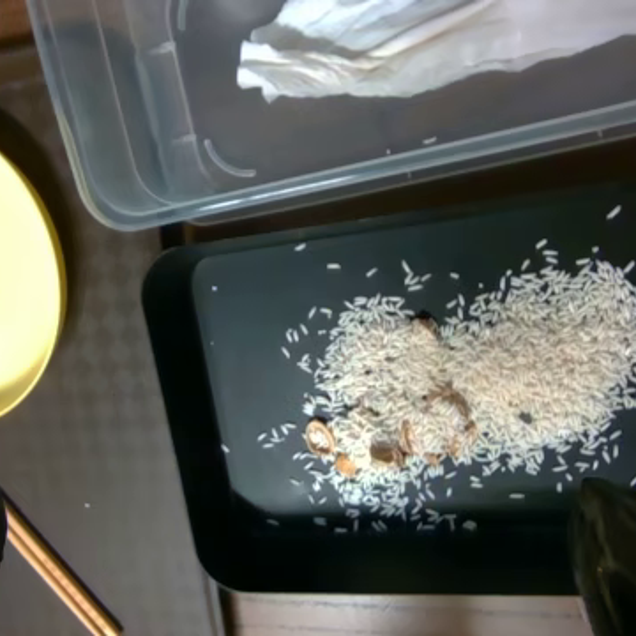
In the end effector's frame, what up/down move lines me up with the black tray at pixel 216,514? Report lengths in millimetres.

down by 169 millimetres

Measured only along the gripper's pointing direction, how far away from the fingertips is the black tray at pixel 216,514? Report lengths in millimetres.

179 millimetres

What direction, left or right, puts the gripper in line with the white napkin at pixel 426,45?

right

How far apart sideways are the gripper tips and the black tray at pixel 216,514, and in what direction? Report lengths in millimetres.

left by 37 millimetres

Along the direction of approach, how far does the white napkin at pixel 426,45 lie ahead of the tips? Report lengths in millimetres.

199 millimetres

